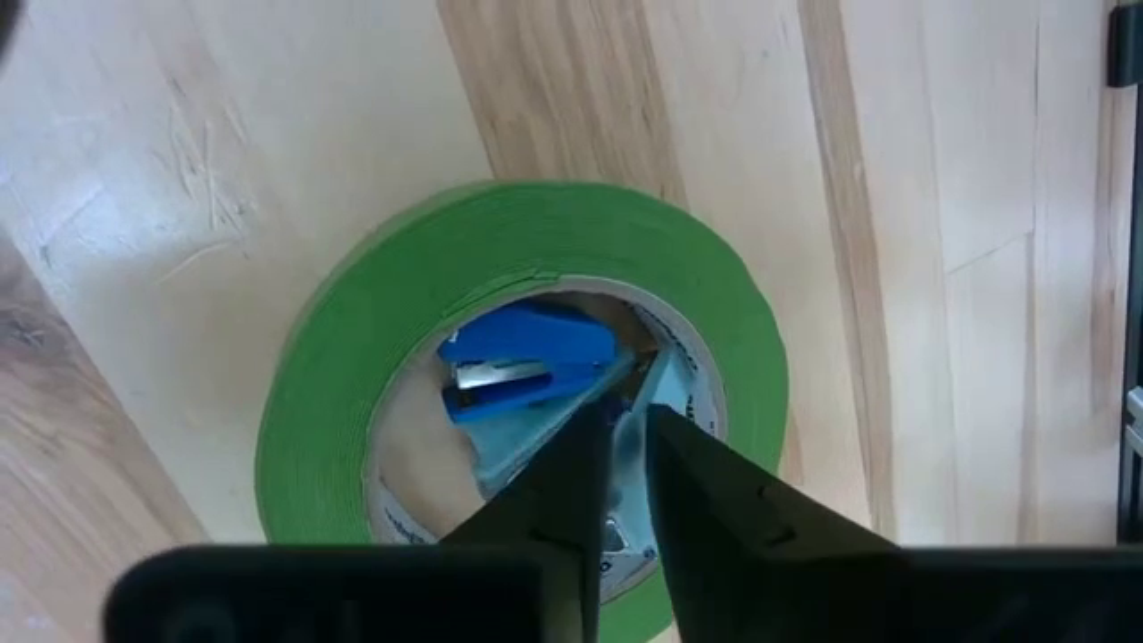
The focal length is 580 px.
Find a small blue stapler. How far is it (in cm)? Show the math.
Position in the image: (533, 350)
Edge pixels: (453, 373), (610, 331)
Span in pixels = sqrt((610 - 453)**2 + (373 - 331)**2) = 163 px
True span ~ 3.5 cm
Distance from the camera = focal length * true span / span in pixels = 580 * 3.5 / 163 = 12.5 cm
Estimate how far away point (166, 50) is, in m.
0.104
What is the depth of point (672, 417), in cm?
9.8
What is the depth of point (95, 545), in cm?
11.8
